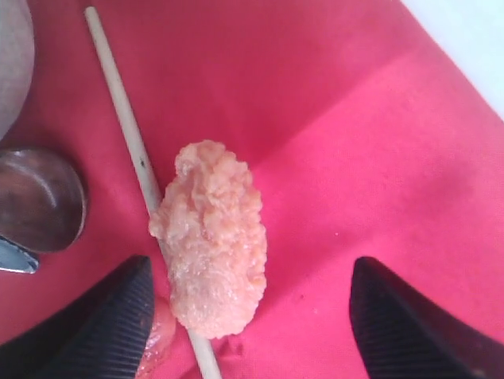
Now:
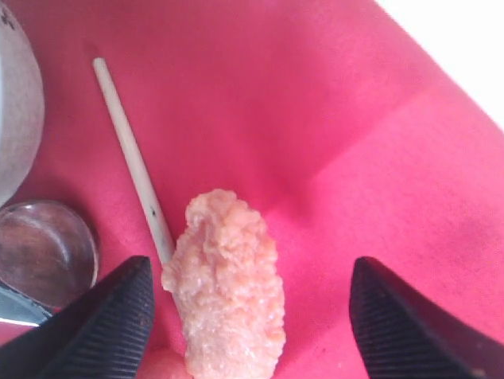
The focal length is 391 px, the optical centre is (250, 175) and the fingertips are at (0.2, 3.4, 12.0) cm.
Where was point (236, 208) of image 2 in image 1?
[225, 158]
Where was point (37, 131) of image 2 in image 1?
[28, 76]
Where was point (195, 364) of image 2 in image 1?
[180, 305]
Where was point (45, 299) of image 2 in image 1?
[32, 245]
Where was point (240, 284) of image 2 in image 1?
[226, 229]
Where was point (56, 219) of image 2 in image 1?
[44, 167]
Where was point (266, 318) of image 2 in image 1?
[249, 264]
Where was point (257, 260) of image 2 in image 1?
[243, 208]
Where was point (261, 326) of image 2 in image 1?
[243, 270]
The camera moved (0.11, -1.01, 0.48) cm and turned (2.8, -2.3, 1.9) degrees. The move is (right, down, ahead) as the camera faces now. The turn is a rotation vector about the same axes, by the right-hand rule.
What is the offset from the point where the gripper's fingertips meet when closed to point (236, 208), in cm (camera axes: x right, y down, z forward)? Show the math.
Match in image 1: (225, 158)
Lens distortion: small
Corrected for the turn = (225, 158) rotated by (-2.8, 2.3, -1.9) degrees = (241, 178)
Disparity in y = 178 - 208 = -30 px
Pixels from centre = 178 - 175 = 3 px
Depth = (focal length * move down - pixels from centre * move ahead) / disparity = (391 * (-1.01) - 3 * 0.48) / (-30) = (-394.91 - 1.44) / (-30) = -396.35 / (-30) = 13.2 cm
Right of the camera = (x - centre x) * depth / focal length = (236 - 250) * 13.2 / 391 = -0.5 cm
Down from the camera = (y - centre y) * depth / focal length = (208 - 175) * 13.2 / 391 = 1.1 cm
Offset = (right, down, depth) - fingertips = (-0.5, 1.1, 13.2) - (0.2, 3.4, 12.0) = (-0.7, -2.3, 1.2) cm
If I closed now, would that point be between the fingertips? no
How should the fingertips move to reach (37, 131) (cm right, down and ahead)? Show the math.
Match in image 1: (28, 76)
Lens distortion: small
Corrected for the turn = (28, 76) rotated by (-2.8, 2.3, -1.9) degrees = (48, 105)
Disparity in y = 105 - 131 = -26 px
Pixels from centre = 105 - 175 = -70 px
Depth = (focal length * move down - pixels from centre * move ahead) / disparity = (391 * (-1.01) - (-70) * 0.48) / (-26) = (-394.91 - (-33.6)) / (-26) = -361.31 / (-26) = 13.9 cm
Right of the camera = (x - centre x) * depth / focal length = (37 - 250) * 13.9 / 391 = -7.6 cm
Down from the camera = (y - centre y) * depth / focal length = (131 - 175) * 13.9 / 391 = -1.6 cm
Offset = (right, down, depth) - fingertips = (-7.6, -1.6, 13.9) - (0.2, 3.4, 12.0) = (-7.8, -5.0, 1.9) cm
If I closed now, would that point be between the fingertips? no
